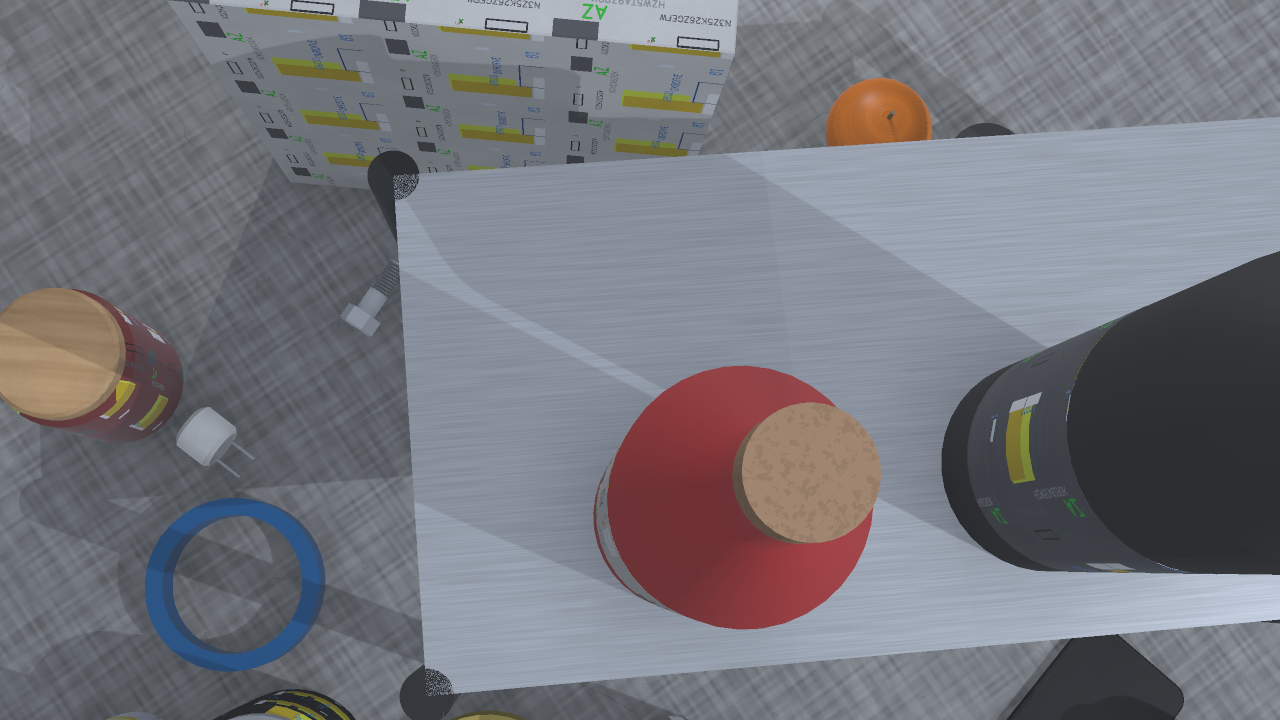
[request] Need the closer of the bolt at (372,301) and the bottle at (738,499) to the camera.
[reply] The bottle.
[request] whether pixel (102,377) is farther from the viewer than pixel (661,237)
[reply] Yes.
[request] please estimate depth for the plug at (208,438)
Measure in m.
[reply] 0.842 m.
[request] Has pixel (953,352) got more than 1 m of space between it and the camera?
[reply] No.
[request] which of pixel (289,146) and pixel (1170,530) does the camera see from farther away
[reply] Pixel (289,146).
